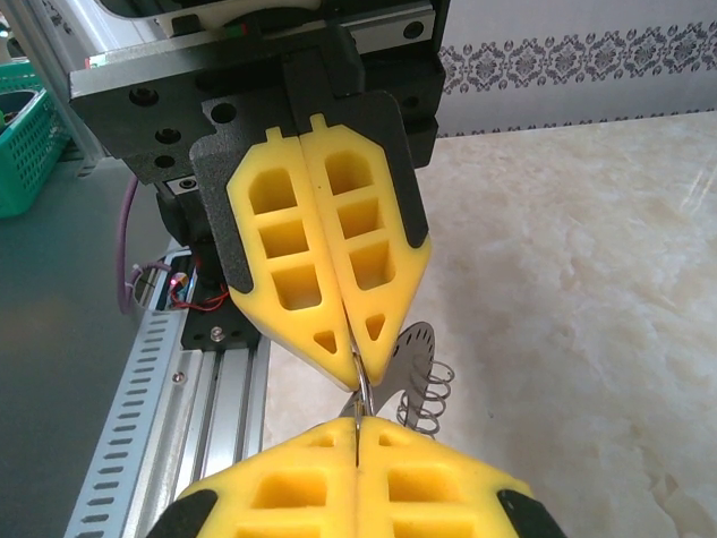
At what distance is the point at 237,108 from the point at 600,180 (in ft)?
1.813

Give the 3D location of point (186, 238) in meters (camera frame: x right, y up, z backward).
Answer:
(-0.147, 0.026, -0.380)

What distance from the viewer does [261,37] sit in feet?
0.373

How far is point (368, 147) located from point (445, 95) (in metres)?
0.632

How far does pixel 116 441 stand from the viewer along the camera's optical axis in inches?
13.46

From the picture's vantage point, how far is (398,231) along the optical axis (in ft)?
0.367

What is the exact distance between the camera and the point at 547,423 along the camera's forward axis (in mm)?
330

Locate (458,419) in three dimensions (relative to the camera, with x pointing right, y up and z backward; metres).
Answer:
(0.076, -0.114, -0.337)

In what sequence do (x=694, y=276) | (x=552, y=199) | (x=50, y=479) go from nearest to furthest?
(x=50, y=479)
(x=694, y=276)
(x=552, y=199)

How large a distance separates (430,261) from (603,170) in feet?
0.924

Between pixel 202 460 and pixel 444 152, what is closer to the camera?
pixel 202 460

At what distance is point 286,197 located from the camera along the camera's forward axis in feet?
0.371

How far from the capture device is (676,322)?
0.387 meters

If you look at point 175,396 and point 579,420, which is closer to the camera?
point 579,420

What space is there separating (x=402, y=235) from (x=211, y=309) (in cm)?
35.3

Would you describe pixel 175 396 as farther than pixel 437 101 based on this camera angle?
Yes

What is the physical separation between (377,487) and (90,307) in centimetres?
47.2

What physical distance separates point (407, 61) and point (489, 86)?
60.6 centimetres

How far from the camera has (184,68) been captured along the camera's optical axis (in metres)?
0.109

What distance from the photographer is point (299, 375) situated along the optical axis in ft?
1.227

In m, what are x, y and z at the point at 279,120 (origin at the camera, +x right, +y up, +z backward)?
(-0.020, 0.037, -0.110)

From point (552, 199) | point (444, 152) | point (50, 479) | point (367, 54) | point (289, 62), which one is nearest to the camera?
point (289, 62)

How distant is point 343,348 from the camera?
0.109 metres
